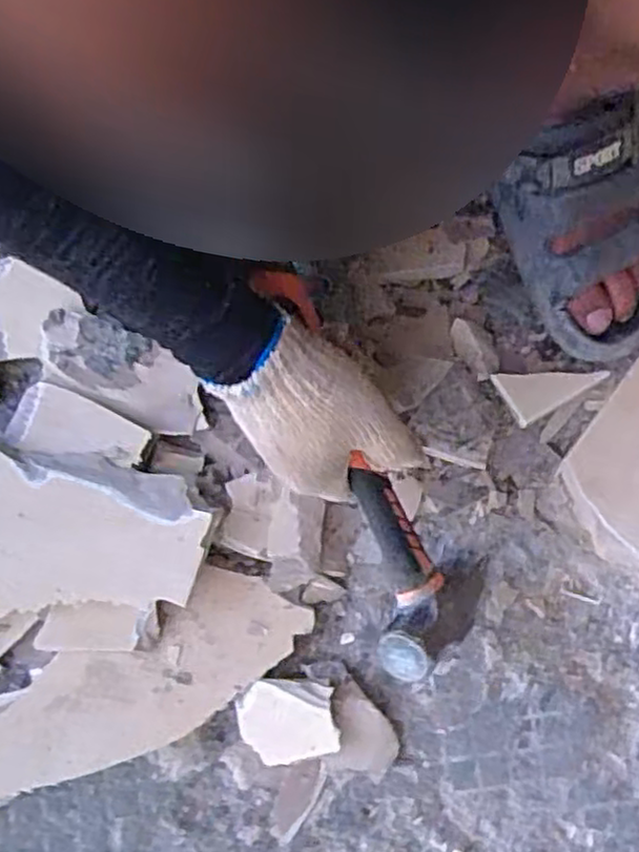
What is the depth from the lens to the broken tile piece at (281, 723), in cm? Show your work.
Edges: (237, 730), (339, 730)
Physical size across the view ≈ 7.2 cm
Size in the image = 339 − 237 = 102 px
Focal length ≈ 740 px
Distance = focal length × physical size ÷ size in the image = 740 × 7.2 ÷ 102 = 52.2 cm
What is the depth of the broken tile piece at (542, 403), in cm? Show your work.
Edges: (489, 379), (608, 376)
Physical size across the view ≈ 9.3 cm
Size in the image = √((608 − 489)² + (379 − 376)²) = 119 px
Distance = focal length × physical size ÷ size in the image = 740 × 9.3 ÷ 119 = 57.8 cm
